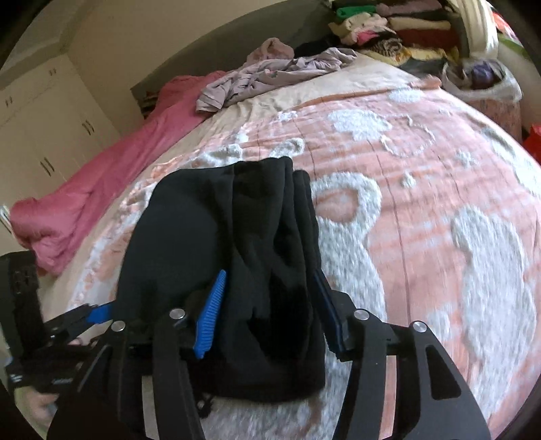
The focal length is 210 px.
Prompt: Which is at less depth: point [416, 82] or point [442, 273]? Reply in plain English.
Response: Point [442, 273] is nearer.

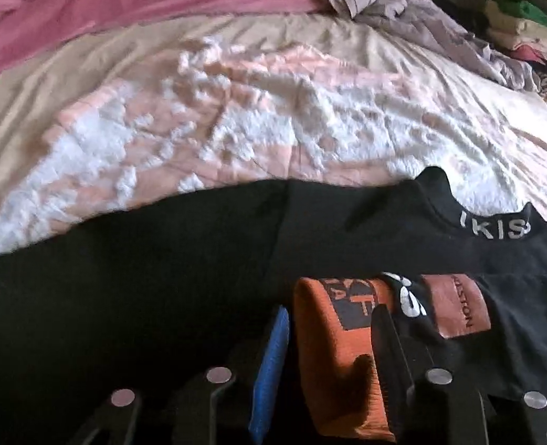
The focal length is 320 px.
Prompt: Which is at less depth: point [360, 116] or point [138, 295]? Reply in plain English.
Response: Point [138, 295] is nearer.

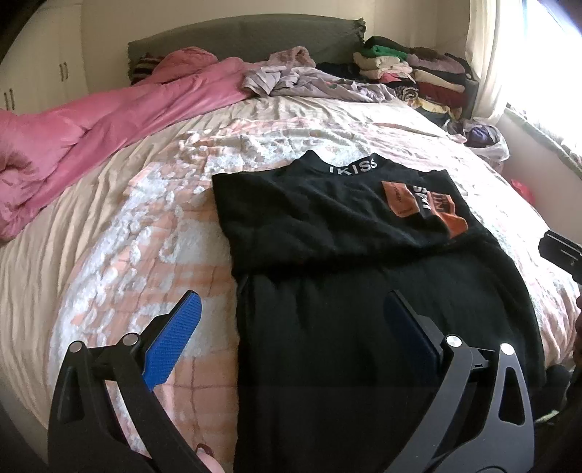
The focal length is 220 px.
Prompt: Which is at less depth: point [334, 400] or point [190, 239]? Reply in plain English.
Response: Point [334, 400] is nearer.

